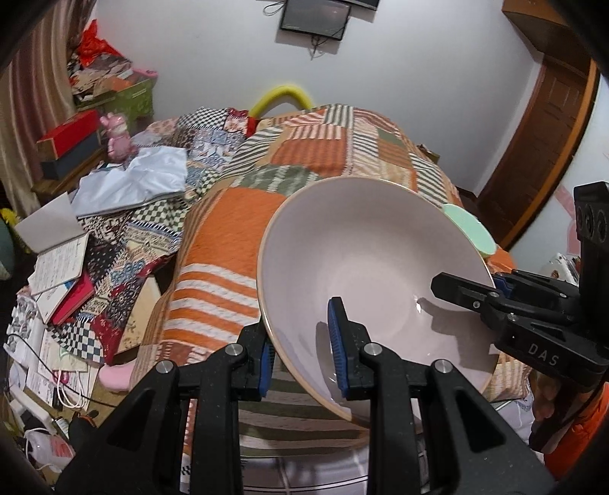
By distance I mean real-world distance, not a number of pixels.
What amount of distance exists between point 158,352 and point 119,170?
0.688 meters

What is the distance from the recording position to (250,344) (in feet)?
0.269

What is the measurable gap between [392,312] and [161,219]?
561mm

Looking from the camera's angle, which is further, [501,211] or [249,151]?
[501,211]

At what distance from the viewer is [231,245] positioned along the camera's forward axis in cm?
29.2

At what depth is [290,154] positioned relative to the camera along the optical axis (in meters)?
0.514

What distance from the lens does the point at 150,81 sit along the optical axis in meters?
1.033

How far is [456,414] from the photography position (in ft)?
0.139

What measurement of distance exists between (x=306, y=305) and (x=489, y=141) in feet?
8.369

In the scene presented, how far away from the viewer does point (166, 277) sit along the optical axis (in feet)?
1.306

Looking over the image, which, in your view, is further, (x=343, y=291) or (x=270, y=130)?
(x=270, y=130)

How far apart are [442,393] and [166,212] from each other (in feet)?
2.045

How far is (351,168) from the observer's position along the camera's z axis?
1.709ft

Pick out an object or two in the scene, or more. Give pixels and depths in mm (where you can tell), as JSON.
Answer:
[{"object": "large pale pink bowl", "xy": [373, 266], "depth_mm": 168}, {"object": "wooden door", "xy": [540, 145]}]

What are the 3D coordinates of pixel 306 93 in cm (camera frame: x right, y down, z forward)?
(0.7, -104.8, 136.1)

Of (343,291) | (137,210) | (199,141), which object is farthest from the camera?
(199,141)

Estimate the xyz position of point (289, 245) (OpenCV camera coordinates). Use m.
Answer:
(-0.008, -0.001, 0.125)

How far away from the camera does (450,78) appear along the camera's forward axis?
1.193 m
